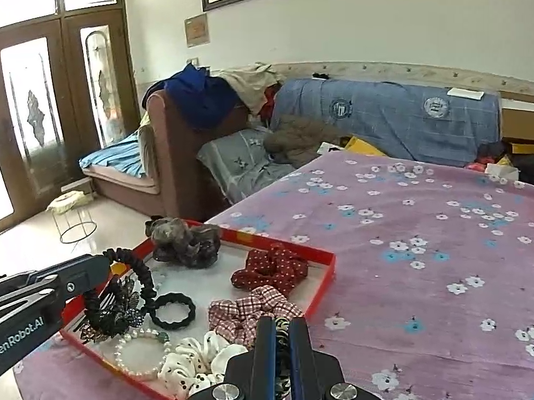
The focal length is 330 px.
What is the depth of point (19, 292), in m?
0.12
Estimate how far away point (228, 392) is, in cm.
7.8
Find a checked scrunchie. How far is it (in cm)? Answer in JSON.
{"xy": [255, 305], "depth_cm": 34.2}
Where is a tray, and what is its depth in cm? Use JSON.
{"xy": [325, 280], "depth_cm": 39.3}
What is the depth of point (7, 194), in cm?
252.8
